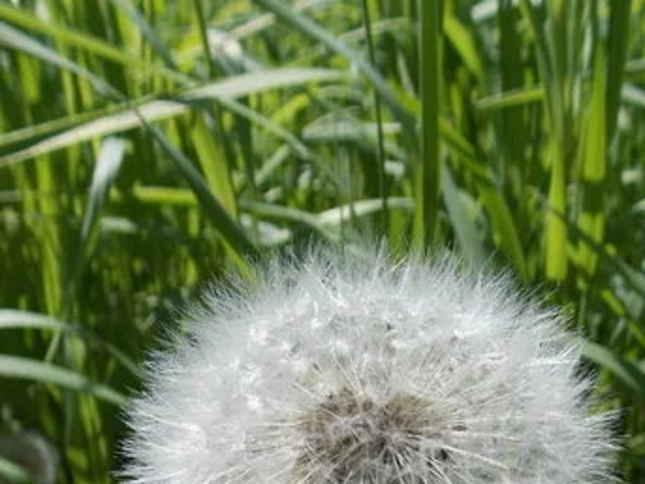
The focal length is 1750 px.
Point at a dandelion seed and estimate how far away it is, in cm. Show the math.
Position in the image: (367, 449)
Opposite edges: (126, 467), (608, 434)
Apparent size = √((608 − 126)² + (467 − 434)²) = 483 px
Actual size ≈ 5.1 cm
Depth = focal length × actual size ÷ apparent size = 1750 × 5.1 ÷ 483 = 18.5 cm
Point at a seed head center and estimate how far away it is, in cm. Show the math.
Position in the image: (365, 435)
Opposite edges: (303, 441), (433, 428)
Apparent size = √((433 − 303)² + (441 − 428)²) = 131 px
Actual size ≈ 1.4 cm
Depth = focal length × actual size ÷ apparent size = 1750 × 1.4 ÷ 131 = 18.7 cm
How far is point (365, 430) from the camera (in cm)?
18.2
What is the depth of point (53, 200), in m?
0.274
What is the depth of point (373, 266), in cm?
19.8
